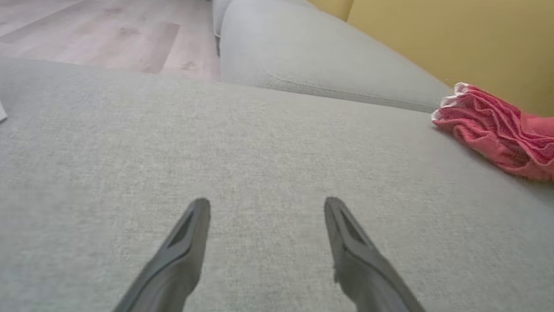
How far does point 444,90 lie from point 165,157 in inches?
29.08

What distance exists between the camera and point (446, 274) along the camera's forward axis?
0.17 metres

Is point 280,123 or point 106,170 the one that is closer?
point 106,170

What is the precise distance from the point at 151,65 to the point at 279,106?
1262 mm

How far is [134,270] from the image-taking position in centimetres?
13.0

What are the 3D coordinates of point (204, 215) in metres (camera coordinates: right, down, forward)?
(-0.024, 0.020, 0.095)

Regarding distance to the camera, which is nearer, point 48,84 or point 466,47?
point 48,84

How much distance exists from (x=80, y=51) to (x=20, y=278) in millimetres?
1553

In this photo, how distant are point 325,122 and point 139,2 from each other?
279.8cm

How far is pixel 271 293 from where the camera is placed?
0.14 meters

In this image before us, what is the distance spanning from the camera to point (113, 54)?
4.543ft

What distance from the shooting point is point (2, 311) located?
10.3cm

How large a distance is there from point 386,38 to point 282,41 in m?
0.68

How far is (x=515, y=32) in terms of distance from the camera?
0.72m

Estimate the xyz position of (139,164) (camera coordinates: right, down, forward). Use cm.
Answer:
(-9.1, 0.5, 19.1)

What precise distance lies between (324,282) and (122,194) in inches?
4.91

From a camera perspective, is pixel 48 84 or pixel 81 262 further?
pixel 48 84

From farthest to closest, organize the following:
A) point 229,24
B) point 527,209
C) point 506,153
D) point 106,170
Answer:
point 229,24
point 506,153
point 527,209
point 106,170

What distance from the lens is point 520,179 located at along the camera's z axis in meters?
0.31

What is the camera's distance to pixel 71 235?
0.14 meters

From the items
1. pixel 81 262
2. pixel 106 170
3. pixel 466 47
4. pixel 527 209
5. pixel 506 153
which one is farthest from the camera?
pixel 466 47

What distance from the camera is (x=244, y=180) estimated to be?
20.0 cm

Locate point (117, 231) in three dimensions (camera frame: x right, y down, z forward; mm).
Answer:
(-82, 39, 145)
